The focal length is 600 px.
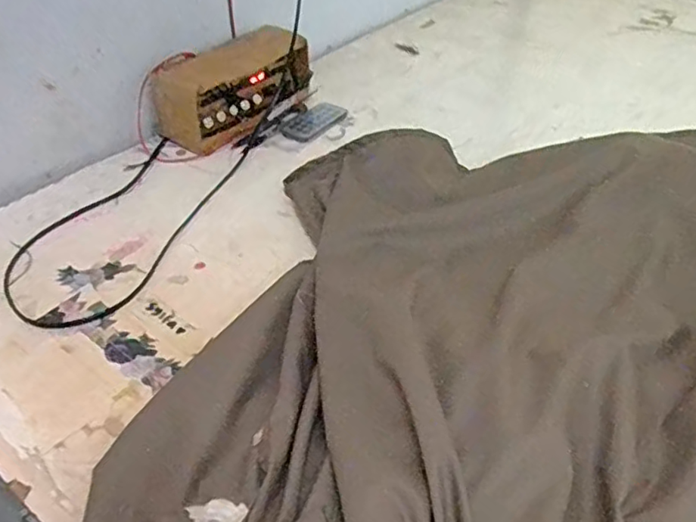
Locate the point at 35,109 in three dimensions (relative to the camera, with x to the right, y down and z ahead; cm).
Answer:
(-29.9, -14.6, 57.3)

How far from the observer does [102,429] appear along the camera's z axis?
0.397 m

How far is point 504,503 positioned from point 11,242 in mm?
462

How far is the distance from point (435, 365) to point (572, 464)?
0.091 m

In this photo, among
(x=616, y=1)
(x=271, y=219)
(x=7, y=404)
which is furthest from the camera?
(x=616, y=1)

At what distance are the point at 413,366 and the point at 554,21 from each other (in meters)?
0.772

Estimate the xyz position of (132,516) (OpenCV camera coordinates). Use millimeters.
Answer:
(-119, 141, 330)

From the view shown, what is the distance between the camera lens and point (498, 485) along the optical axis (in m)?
0.298

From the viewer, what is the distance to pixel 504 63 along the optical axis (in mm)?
819

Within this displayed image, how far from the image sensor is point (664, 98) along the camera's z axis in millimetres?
753

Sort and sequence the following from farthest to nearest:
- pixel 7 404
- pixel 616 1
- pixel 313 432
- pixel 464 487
pixel 616 1
pixel 7 404
pixel 313 432
pixel 464 487

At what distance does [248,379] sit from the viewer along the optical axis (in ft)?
1.305

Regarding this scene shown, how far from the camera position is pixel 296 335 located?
0.412 m

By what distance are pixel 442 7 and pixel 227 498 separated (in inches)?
34.38

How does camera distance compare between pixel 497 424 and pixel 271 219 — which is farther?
pixel 271 219

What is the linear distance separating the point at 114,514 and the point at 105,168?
1.275ft

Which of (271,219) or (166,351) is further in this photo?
(271,219)

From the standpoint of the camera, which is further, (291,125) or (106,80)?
(291,125)

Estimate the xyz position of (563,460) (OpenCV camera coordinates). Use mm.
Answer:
(112, 103, 310)

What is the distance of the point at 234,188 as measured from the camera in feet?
1.977

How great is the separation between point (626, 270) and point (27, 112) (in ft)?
1.792

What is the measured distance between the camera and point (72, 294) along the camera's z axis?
1.597 feet

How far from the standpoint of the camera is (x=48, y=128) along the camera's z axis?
0.596 m
